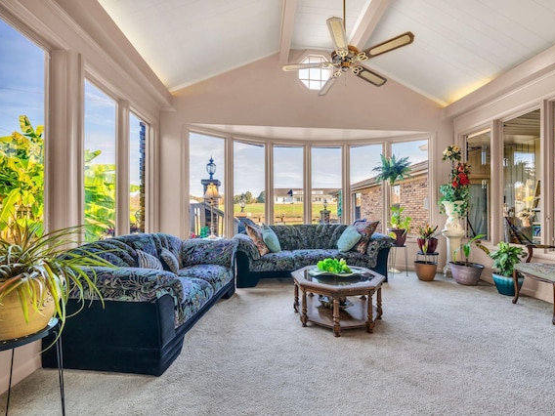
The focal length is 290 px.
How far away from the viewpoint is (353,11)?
3737mm

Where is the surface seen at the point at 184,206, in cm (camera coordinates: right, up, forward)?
(-147, 2, 470)

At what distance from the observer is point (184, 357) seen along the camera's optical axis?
7.15ft

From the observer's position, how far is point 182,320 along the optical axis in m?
2.17

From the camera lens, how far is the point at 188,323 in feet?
7.56

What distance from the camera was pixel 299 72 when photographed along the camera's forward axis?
16.3 ft

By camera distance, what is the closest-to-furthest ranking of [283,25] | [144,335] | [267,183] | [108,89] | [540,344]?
[144,335]
[540,344]
[108,89]
[283,25]
[267,183]

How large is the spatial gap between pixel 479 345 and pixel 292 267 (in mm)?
2339

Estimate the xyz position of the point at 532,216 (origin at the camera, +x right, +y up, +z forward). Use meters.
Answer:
(3.36, -0.11, 3.76)

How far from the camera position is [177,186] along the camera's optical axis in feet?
15.3

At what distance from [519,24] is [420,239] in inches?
115

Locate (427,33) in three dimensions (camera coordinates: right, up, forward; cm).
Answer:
(196, 228, 377)

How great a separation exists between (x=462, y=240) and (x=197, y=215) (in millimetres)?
4489

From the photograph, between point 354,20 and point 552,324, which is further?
point 354,20

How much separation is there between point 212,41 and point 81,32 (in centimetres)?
169

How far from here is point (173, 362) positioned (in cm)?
211

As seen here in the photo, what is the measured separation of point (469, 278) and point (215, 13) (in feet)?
15.6

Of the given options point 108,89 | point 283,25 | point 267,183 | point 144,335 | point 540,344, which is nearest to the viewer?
point 144,335

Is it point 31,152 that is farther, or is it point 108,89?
point 108,89

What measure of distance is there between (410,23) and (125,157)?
12.9 ft

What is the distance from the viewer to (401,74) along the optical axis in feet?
16.0

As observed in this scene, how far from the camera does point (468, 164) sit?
4.88 m

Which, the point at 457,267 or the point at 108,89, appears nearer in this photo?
the point at 108,89
